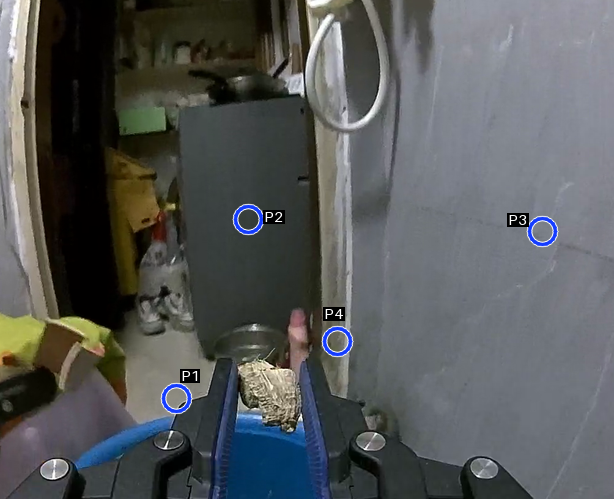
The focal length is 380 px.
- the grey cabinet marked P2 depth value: 1161 millimeters
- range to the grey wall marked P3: 407 millimeters
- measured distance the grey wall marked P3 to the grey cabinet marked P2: 895 millimeters
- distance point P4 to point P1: 523 millimeters
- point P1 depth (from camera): 1019 millimeters
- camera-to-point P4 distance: 916 millimeters
